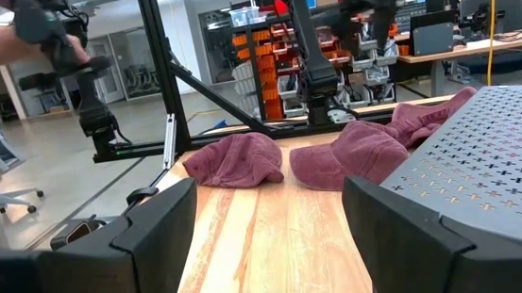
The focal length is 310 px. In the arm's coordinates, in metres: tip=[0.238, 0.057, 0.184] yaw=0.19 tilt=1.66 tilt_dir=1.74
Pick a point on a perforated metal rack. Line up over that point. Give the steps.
Perforated metal rack: pixel (469, 175)
Spot straight below the gripper: below the picture
Offset right in the picture: about 0.135 m
Offset up in the picture: about 0.091 m
Picture right, in the arm's axes = (cos(yaw), sin(yaw)) = (cos(0.19), sin(0.19)) = (0.982, 0.189)
Picture up, in the arm's axes = (-sin(yaw), cos(yaw)) = (-0.189, 0.982)
Move = offset right * picture right + offset up * picture up = 0.135 * (0.982, 0.189) + 0.091 * (-0.189, 0.982) = (0.115, 0.115) m
Target = tip + move = (0.238, 0.057) + (0.115, 0.115) = (0.353, 0.172) m
Length of the move = sqrt(0.115^2 + 0.115^2) = 0.163 m
Lined up to begin with (within 0.02 m)? 0.163 >= 0.02, so no
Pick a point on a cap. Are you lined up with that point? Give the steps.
Cap: pixel (364, 154)
Spot straight below the gripper: below the picture
Offset right in the picture: about 0.155 m
Offset up in the picture: about 0.343 m
Picture right, in the arm's axes = (cos(yaw), sin(yaw)) = (cos(0.19), sin(0.19)) = (0.982, 0.189)
Picture up, in the arm's axes = (-sin(yaw), cos(yaw)) = (-0.189, 0.982)
Move = offset right * picture right + offset up * picture up = 0.155 * (0.982, 0.189) + 0.343 * (-0.189, 0.982) = (0.087, 0.366) m
Target = tip + move = (0.238, 0.057) + (0.087, 0.366) = (0.325, 0.423) m
Length of the move = sqrt(0.087^2 + 0.366^2) = 0.376 m
Lined up (within 0.02 m)? 0.376 >= 0.02, so no
